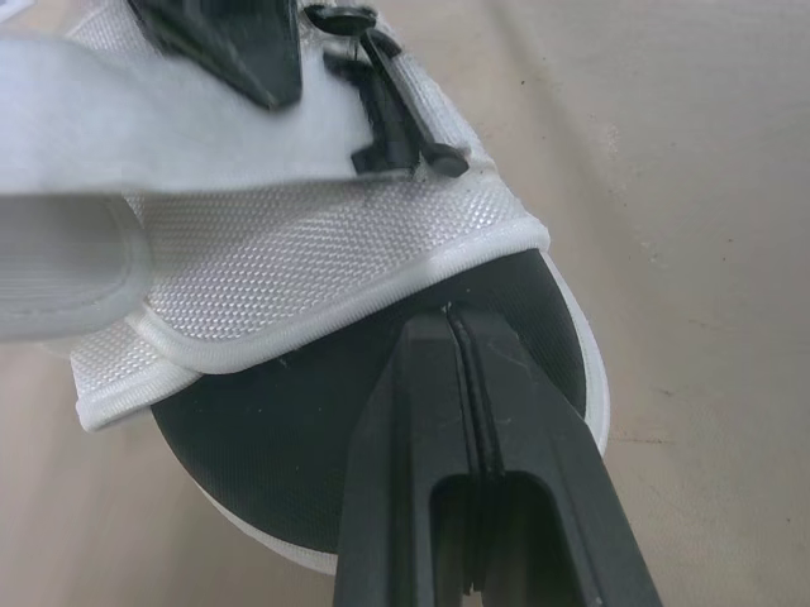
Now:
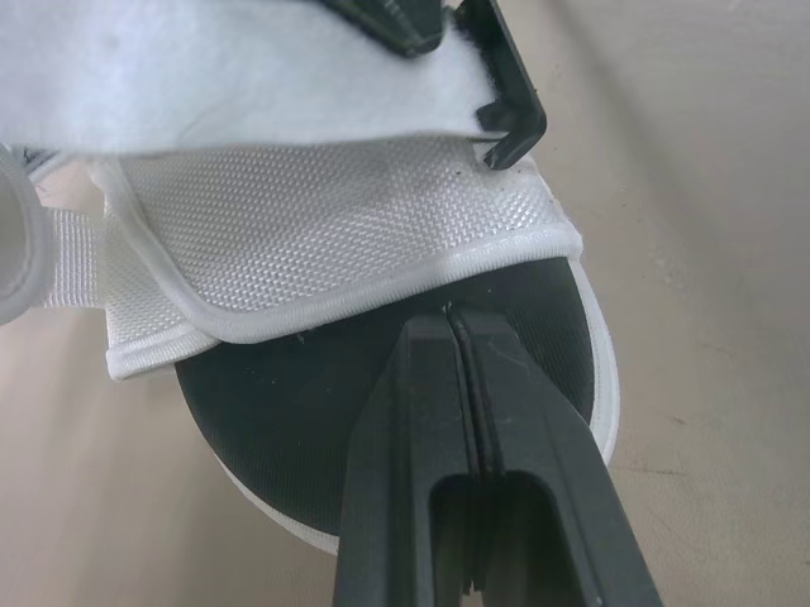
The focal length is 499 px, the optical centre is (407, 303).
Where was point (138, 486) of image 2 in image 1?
[128, 503]
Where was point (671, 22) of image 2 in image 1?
[647, 34]
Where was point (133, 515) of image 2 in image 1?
[123, 533]
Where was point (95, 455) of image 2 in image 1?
[85, 473]
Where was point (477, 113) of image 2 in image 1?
moved
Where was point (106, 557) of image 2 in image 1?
[97, 575]
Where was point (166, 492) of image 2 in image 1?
[156, 509]
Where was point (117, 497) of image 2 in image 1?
[107, 515]
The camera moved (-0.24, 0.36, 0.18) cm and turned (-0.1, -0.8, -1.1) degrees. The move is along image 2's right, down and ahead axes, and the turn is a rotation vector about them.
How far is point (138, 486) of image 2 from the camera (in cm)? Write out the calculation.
Match in image 1: (128, 503)
Lens distortion: small
With the camera's turn undone = (128, 503) rotated by (0.1, 0.8, 1.1) degrees = (134, 495)
Disparity in y = 495 - 486 = 9 px, too small to triangulate
Depth ≈ 13.4 cm
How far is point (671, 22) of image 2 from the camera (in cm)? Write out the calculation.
Match in image 1: (647, 34)
Lens distortion: small
With the camera's turn undone = (647, 34) rotated by (0.1, 0.8, 1.1) degrees = (661, 36)
Disparity in y = 36 - 22 = 14 px
Pixels from centre = 36 - 303 = -267 px
Depth = (focal length · move down - pixels from centre · move ahead) / disparity = (499 · 0.36 - (-267) · 0.18) / 14 = (179.64 - (-48.06)) / 14 = 227.7 / 14 = 16.3 cm
